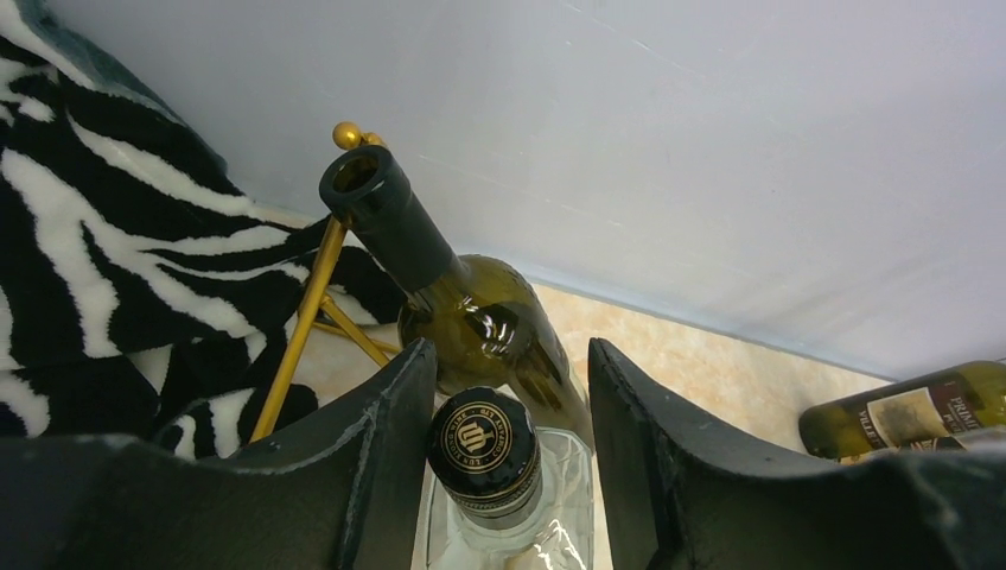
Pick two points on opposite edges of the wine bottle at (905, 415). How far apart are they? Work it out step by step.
Actual span ~ 6.0 cm
Edges: (899, 383), (911, 441)
Apparent span = sqrt((911 - 899)**2 + (441 - 383)**2) = 59 px
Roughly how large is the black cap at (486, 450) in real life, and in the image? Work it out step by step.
Actual span ~ 3.0 cm
Edges: (450, 398), (523, 503)
Apparent span = sqrt((523 - 450)**2 + (503 - 398)**2) = 128 px
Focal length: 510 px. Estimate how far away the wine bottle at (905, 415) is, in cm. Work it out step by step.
Depth = focal length * actual span / apparent span = 510 * 6.0 / 59 = 51.9 cm
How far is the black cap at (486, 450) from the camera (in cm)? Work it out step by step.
Depth = focal length * actual span / apparent span = 510 * 3.0 / 128 = 12.0 cm
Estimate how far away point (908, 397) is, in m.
0.521
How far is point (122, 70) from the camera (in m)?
0.303
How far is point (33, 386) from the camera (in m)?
0.238
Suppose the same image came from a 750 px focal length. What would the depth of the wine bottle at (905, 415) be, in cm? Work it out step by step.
Depth = focal length * actual span / apparent span = 750 * 6.0 / 59 = 76.3 cm
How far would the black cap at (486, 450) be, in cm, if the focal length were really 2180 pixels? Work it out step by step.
Depth = focal length * actual span / apparent span = 2180 * 3.0 / 128 = 51.1 cm
